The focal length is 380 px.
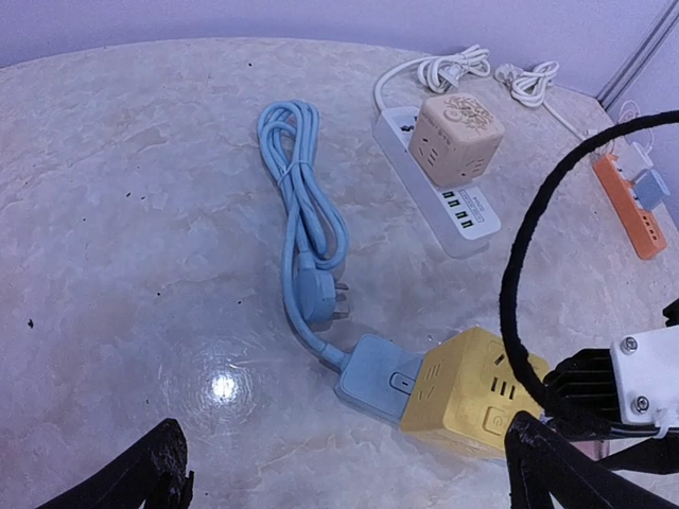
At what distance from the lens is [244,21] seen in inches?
16.59

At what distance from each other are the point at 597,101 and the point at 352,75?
59.7 cm

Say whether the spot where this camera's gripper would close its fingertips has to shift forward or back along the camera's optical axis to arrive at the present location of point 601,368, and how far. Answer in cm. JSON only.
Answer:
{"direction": "forward", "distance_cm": 2.8}

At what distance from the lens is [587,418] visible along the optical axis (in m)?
0.109

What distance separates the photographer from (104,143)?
29.9cm

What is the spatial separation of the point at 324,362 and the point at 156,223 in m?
0.169

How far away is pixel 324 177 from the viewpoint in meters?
0.331

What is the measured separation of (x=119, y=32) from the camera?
1.245 feet

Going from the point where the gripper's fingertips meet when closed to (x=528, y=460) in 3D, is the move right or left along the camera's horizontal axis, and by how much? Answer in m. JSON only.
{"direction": "right", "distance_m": 0.048}

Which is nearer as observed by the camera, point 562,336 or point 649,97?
point 562,336

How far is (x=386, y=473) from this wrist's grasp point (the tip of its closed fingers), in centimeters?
16.2

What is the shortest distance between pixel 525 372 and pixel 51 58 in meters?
0.588

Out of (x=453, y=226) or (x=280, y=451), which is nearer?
(x=280, y=451)

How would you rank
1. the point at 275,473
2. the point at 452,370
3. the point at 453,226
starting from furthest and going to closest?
the point at 453,226, the point at 275,473, the point at 452,370

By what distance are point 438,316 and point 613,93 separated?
722 mm

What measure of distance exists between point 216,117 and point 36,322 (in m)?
0.250

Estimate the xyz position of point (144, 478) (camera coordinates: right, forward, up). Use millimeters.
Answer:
(-47, 70, -53)

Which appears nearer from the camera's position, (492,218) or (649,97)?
(492,218)

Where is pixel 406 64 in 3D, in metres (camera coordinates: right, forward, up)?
(0.086, 0.441, 0.248)

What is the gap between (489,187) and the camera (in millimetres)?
375

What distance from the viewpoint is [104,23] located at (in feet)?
1.178

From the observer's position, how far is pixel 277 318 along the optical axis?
26.0cm

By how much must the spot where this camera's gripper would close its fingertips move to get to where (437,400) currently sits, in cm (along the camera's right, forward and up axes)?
(4.9, 8.6, -2.4)

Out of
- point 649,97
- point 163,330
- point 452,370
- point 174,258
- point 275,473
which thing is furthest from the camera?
point 649,97

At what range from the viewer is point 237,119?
345 millimetres

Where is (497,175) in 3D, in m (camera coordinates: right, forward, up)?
(0.174, 0.387, 0.088)

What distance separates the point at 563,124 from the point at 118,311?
0.622 m
